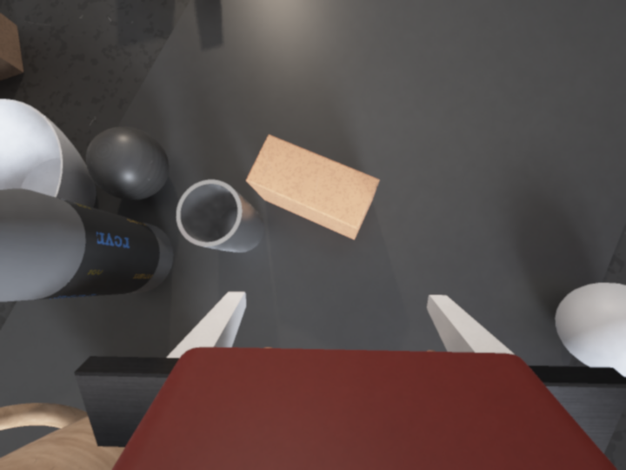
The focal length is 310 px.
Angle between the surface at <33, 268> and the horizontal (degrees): 68
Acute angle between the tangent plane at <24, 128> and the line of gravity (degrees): 23
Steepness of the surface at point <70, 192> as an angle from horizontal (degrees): 74
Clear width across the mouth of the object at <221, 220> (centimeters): 2.9
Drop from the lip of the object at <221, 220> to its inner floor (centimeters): 4.3
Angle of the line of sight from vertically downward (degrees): 10
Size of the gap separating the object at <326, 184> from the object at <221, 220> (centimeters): 0.7
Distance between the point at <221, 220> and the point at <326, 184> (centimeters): 7.7
